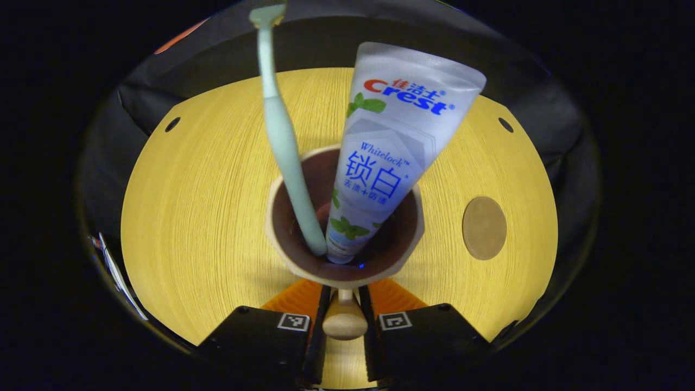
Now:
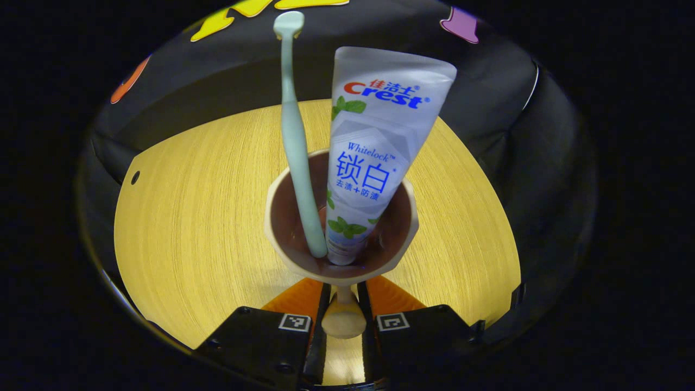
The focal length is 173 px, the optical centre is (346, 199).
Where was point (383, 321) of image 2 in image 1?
on the gripper
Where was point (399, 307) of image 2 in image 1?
on the gripper
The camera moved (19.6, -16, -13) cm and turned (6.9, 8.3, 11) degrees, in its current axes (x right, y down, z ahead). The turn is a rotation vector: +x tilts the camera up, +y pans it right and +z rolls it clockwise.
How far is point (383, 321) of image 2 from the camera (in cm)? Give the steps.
Match in image 1: it moves with the camera, so can't triangulate
Estimated depth ≈ 6.5 cm
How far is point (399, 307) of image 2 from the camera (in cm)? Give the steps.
Match in image 1: it moves with the camera, so can't triangulate
Estimated depth ≈ 8.2 cm
